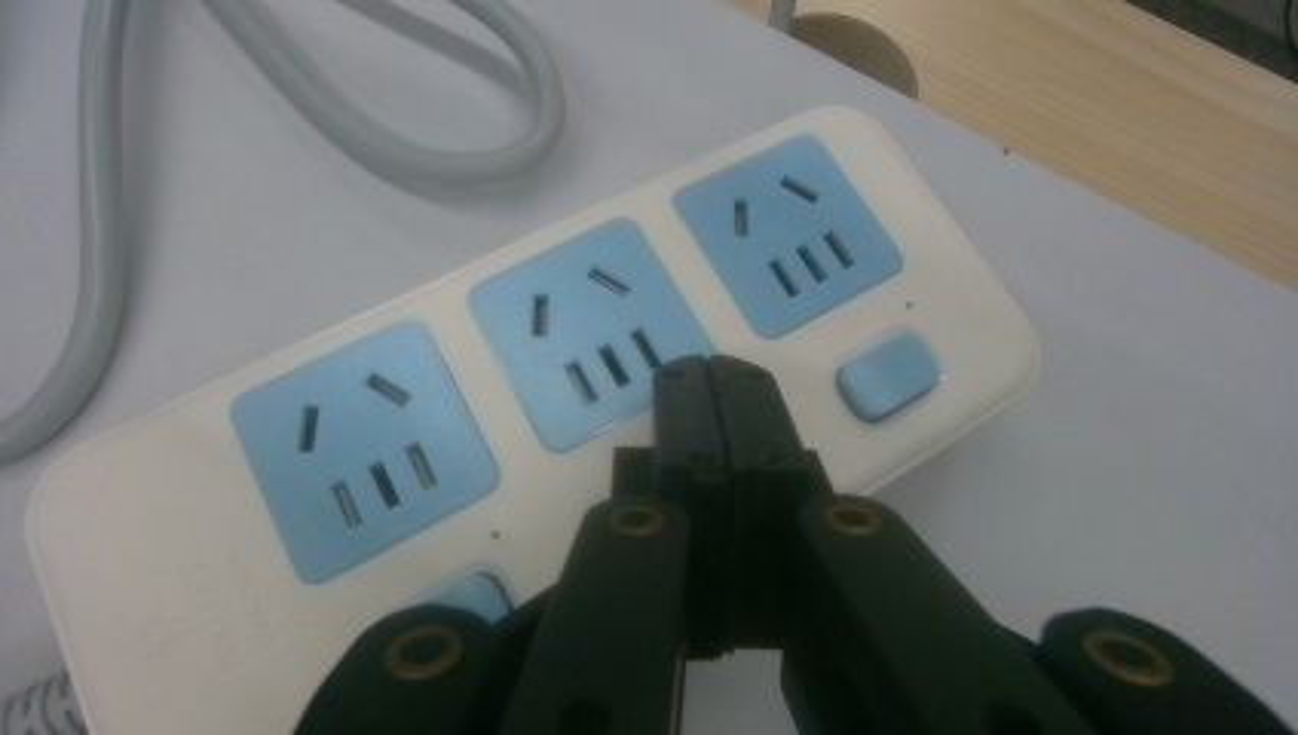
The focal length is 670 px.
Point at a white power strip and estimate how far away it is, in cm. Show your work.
Location: (537, 414)
Edge pixels: (65, 647), (967, 242)
Size in pixels = √((967 - 65)² + (647 - 242)²) = 989 px
Physical size ≈ 16.4 cm
Distance = focal length · physical size / size in pixels = 670 · 16.4 / 989 = 11.1 cm
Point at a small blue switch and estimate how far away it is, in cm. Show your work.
Location: (892, 375)
Edge pixels: (870, 347), (907, 407)
Size in pixels = √((907 - 870)² + (407 - 347)²) = 70 px
Physical size ≈ 1.2 cm
Distance = focal length · physical size / size in pixels = 670 · 1.2 / 70 = 11.5 cm
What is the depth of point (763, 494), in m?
0.076
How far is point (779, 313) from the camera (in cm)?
12.1
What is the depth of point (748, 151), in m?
0.132
